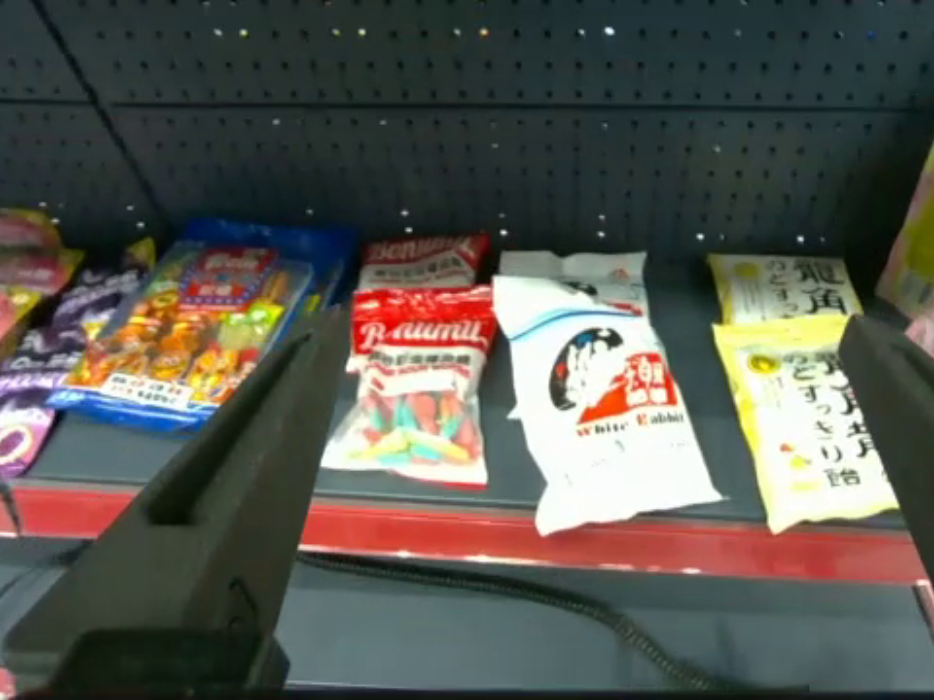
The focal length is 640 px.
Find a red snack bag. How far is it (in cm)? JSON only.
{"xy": [407, 434], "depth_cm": 40.9}
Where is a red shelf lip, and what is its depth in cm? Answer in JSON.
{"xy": [711, 547], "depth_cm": 38.3}
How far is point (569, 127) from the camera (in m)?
0.458
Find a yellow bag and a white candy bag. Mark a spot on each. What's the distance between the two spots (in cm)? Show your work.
Yellow bag: at (822, 479), depth ≈ 38.6 cm
White candy bag: at (602, 409), depth ≈ 39.9 cm
Offset across the image ≈ 13.8 cm
Depth offset = 39.9 − 38.6 = 1.3 cm
Total distance = √(offset across the image² + depth offset²) = √(13.8² + 1.3²) = 13.9 cm
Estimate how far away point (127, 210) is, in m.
0.534
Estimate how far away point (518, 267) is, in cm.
49.8
